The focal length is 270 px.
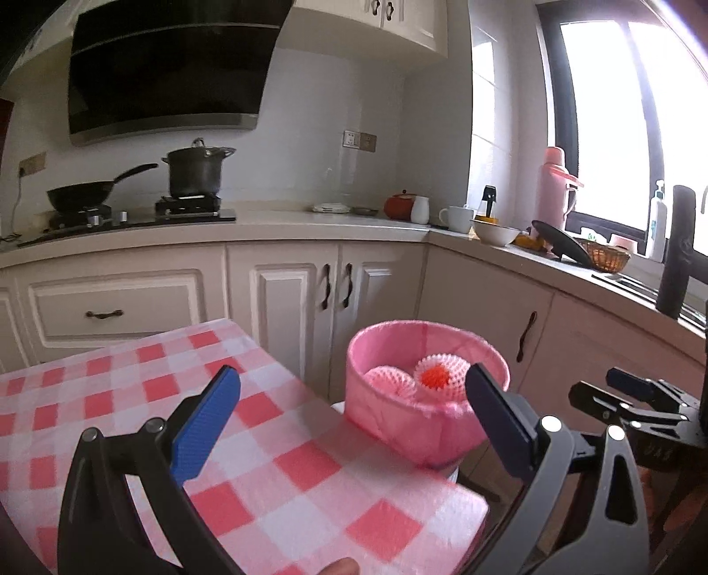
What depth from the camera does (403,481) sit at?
24.0cm

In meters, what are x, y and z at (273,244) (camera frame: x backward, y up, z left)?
(-0.648, 0.114, 0.198)

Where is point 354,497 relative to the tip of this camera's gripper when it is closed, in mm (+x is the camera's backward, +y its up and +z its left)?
(-88, -174, -2)

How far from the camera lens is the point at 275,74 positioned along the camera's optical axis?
0.913m

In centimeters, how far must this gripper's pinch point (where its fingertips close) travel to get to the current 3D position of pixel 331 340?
70.3

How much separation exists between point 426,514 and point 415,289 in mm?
741

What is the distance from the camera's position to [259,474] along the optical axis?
22.9 cm

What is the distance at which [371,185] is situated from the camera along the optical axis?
4.292 ft

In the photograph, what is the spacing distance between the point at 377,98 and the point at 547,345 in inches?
52.41

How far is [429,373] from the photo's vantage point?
37.4cm

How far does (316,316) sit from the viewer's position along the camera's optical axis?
0.770 metres

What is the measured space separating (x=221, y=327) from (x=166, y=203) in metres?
0.470

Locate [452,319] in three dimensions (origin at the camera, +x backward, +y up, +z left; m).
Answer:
(-0.762, -0.082, -0.292)

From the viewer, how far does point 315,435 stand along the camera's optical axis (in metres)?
0.297

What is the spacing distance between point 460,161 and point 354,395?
0.984 m

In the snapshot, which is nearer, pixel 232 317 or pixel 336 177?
pixel 232 317

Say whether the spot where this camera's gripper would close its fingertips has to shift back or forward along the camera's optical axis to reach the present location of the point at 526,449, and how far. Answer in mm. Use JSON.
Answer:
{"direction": "back", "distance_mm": 68}

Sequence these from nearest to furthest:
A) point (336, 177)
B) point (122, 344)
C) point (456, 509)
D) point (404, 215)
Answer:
point (456, 509)
point (122, 344)
point (404, 215)
point (336, 177)

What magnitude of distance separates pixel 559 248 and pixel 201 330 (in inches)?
37.11

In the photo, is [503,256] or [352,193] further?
[352,193]

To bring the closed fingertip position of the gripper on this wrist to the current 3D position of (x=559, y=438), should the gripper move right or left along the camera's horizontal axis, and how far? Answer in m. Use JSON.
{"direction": "right", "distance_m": 0.064}

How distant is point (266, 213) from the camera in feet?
3.028

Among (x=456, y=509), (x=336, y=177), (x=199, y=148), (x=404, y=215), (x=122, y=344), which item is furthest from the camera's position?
(x=336, y=177)

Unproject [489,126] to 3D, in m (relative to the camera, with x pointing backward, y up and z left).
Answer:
(-0.877, 0.684, -0.565)

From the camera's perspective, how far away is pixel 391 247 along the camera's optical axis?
79.6cm

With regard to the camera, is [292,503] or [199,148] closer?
[292,503]

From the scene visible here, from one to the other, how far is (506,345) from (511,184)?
0.836 m
